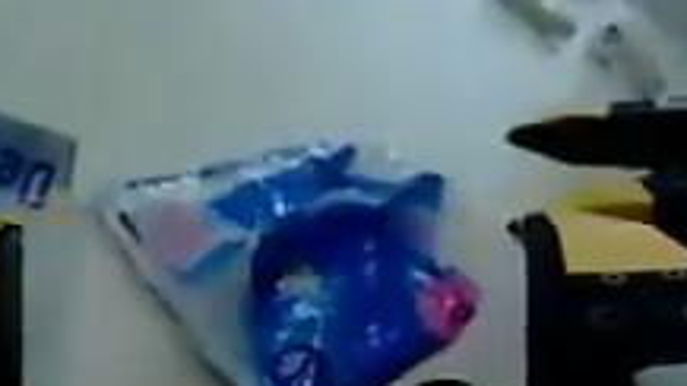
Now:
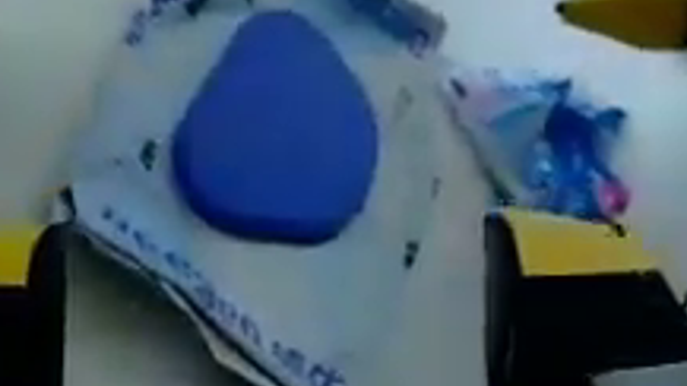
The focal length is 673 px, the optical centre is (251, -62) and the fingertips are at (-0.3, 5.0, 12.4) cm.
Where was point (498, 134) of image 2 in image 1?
[199, 286]
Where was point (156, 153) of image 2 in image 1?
out of view
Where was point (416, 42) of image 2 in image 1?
[33, 181]
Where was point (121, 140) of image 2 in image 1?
out of view
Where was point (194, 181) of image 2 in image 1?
out of view
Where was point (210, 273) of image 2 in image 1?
out of view
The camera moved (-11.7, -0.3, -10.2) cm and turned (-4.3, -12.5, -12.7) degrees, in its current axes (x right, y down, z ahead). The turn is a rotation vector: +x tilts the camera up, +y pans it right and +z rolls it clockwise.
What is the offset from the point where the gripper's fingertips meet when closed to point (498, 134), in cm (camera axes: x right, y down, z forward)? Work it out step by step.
Match in image 1: (199, 286)
Lens distortion: too large to triangulate
Depth ≈ 30.5 cm
Right of the camera ≈ 12.1 cm
Down from the camera ≈ 9.6 cm
From the fingertips = (right, down, depth) - fingertips = (12.1, 9.6, 30.5) - (-0.3, 5.0, 12.4) = (12.4, 4.6, 18.1) cm
Between the fingers? no
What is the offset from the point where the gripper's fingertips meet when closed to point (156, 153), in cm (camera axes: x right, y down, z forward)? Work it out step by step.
Match in image 1: out of view, so can't triangulate
Depth ≈ 19.4 cm
Right of the camera ≈ -2.9 cm
Down from the camera ≈ 6.5 cm
From the fingertips = (right, down, depth) - fingertips = (-2.9, 6.5, 19.4) - (-0.3, 5.0, 12.4) = (-2.6, 1.5, 7.0) cm
Between the fingers? no
